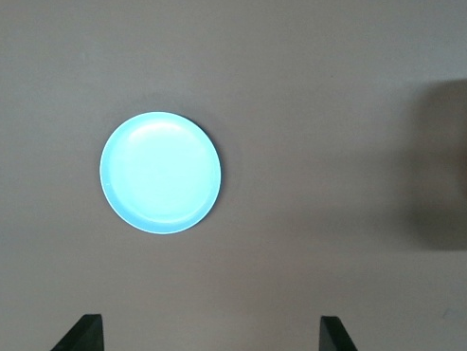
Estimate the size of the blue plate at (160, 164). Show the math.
Real span ≈ 18.5 cm
Opposite edges: (160, 112), (160, 233)
Span in the image = 233 − 112 = 121 px
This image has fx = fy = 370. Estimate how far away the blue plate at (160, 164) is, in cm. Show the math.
Depth = focal length × real span / span in the image = 370 × 18.5 / 121 = 56.6 cm
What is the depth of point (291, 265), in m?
0.59
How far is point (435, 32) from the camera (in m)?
0.51
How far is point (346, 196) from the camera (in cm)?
56.1
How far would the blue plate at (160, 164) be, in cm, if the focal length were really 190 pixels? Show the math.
Depth = focal length × real span / span in the image = 190 × 18.5 / 121 = 29.0 cm
